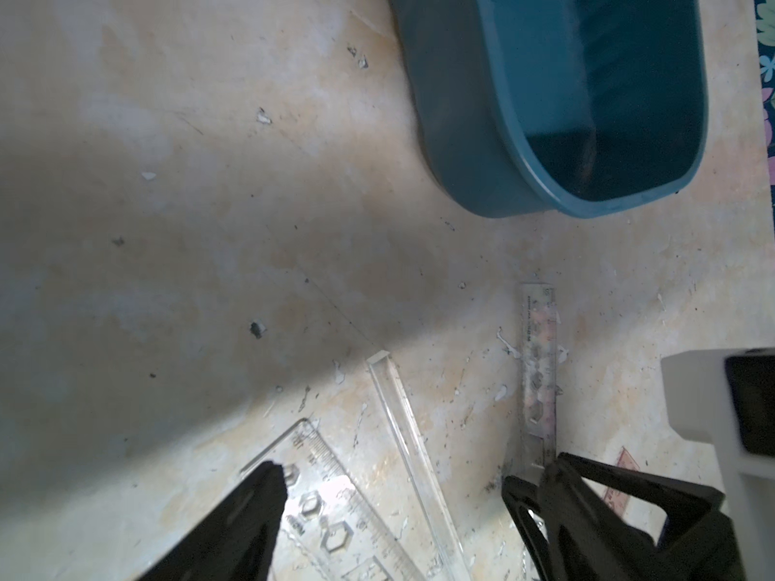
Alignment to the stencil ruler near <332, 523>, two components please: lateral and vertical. Left by 3.8 cm and down by 6.3 cm
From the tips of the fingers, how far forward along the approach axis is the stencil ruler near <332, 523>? Around 2.3 cm
